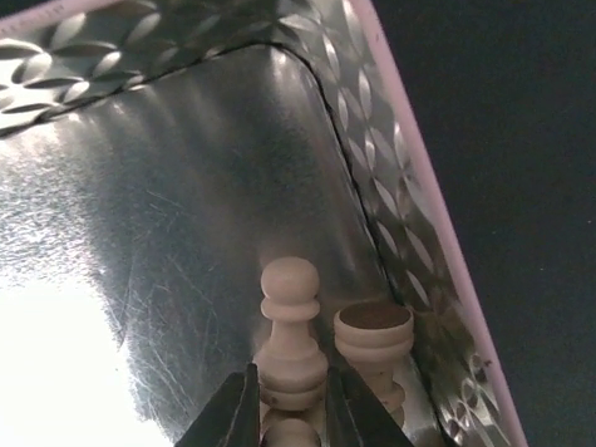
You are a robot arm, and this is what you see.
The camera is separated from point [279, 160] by 0.11 metres.
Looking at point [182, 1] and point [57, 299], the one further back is point [57, 299].
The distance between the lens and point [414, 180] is 0.06 metres.
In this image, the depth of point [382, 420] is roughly 0.07 metres.
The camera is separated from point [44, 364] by 0.10 metres.
